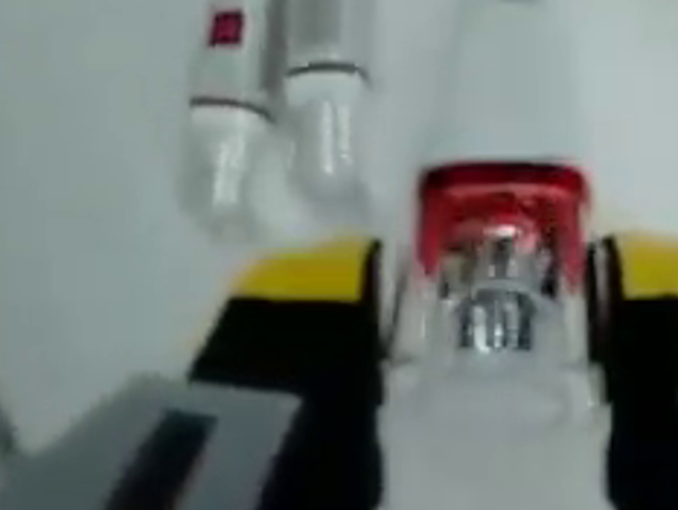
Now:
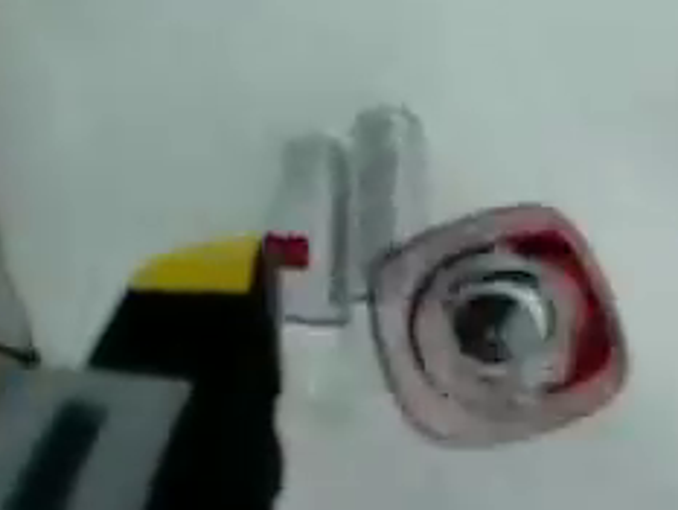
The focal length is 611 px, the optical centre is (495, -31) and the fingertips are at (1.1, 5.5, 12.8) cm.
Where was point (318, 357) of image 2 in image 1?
[243, 144]
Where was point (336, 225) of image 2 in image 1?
out of view
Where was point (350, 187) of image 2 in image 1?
out of view
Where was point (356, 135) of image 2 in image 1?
out of view
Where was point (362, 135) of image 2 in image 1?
out of view
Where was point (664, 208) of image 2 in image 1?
out of view
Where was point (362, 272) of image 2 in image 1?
[301, 42]
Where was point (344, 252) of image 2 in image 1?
[282, 26]
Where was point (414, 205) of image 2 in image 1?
out of view
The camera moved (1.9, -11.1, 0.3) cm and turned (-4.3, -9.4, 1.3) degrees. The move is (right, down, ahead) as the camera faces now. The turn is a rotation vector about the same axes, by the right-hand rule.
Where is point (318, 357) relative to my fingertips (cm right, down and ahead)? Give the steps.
In image 1: (243, 144)
Lens distortion: too large to triangulate
Depth ≈ 20.5 cm
Right of the camera ≈ -7.2 cm
Down from the camera ≈ 15.9 cm
From the fingertips = (right, down, depth) - fingertips = (-7.2, 15.9, 20.5) - (1.1, 5.5, 12.8) = (-8.3, 10.4, 7.7) cm
Between the fingers? no
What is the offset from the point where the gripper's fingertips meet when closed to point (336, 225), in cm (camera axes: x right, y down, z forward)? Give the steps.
In image 1: out of view, so can't triangulate
Depth ≈ 23.1 cm
Right of the camera ≈ -6.6 cm
Down from the camera ≈ 10.6 cm
From the fingertips = (right, down, depth) - fingertips = (-6.6, 10.6, 23.1) - (1.1, 5.5, 12.8) = (-7.7, 5.1, 10.3) cm
Between the fingers? no
